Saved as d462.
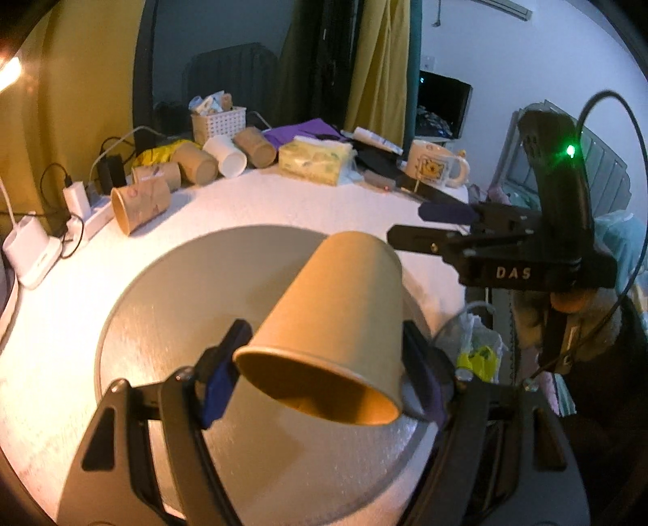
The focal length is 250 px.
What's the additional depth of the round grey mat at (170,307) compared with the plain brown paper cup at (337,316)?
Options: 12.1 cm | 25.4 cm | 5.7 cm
12.1 cm

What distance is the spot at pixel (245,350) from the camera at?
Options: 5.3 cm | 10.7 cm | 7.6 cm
7.6 cm

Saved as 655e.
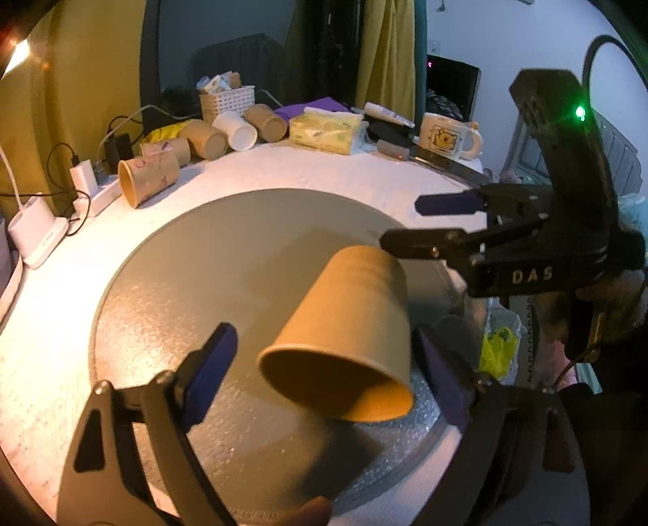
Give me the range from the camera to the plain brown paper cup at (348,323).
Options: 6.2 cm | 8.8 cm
8.8 cm

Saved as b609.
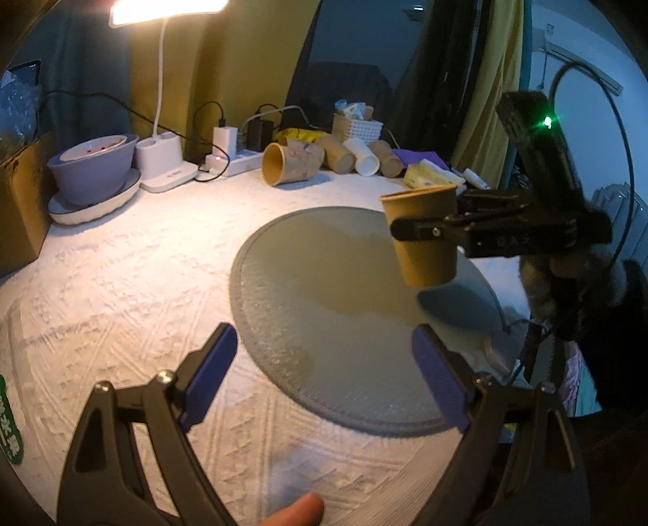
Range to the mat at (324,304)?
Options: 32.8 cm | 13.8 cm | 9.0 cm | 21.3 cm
21.3 cm

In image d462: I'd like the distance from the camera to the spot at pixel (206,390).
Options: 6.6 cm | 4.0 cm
6.6 cm

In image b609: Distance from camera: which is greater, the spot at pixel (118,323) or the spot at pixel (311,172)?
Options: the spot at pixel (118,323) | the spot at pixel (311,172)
the spot at pixel (311,172)

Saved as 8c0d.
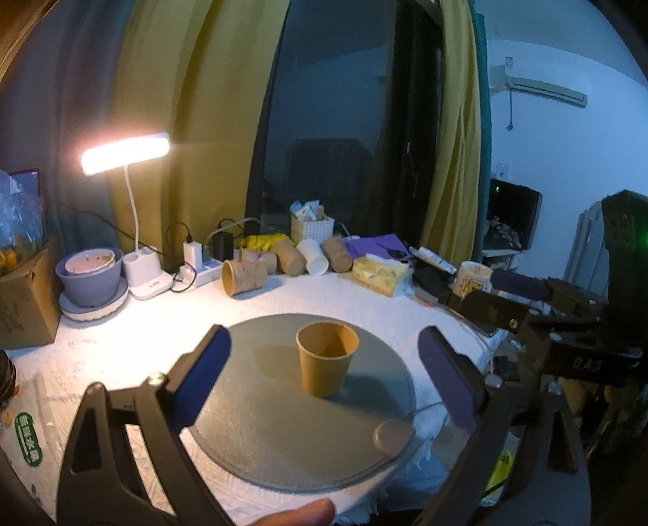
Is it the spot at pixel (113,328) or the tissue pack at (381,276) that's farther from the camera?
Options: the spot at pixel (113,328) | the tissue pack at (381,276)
the tissue pack at (381,276)

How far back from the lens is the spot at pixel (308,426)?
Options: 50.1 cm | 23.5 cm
23.5 cm

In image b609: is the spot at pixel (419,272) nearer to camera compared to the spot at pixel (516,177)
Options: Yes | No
Yes

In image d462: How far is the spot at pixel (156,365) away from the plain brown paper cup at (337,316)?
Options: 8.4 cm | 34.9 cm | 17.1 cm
17.1 cm

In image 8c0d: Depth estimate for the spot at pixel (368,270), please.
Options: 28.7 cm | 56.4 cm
56.4 cm

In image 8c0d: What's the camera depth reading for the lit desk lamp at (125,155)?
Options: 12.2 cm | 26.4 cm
26.4 cm

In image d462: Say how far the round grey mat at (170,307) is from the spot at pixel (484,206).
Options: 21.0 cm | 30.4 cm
30.4 cm

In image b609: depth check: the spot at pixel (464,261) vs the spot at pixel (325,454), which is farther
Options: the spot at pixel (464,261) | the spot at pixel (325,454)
the spot at pixel (464,261)

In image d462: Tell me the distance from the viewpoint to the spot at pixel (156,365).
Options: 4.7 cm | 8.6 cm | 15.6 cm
15.6 cm

